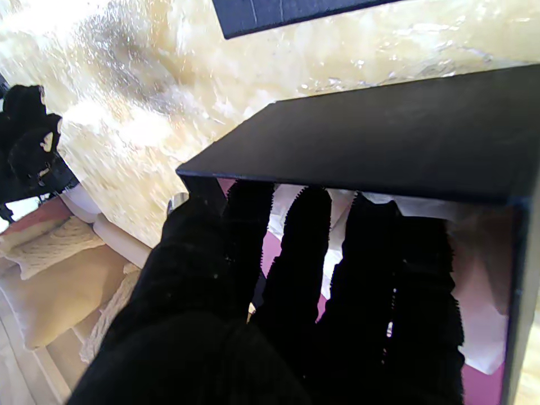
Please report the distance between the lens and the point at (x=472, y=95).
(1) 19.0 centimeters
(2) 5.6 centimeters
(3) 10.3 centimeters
3
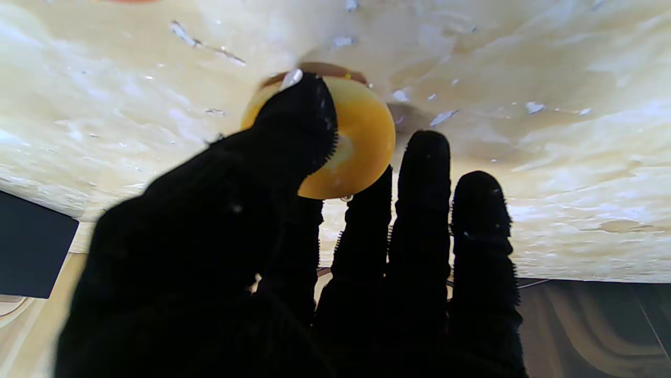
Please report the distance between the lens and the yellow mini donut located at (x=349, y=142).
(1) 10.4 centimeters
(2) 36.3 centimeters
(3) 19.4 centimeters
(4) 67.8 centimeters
1
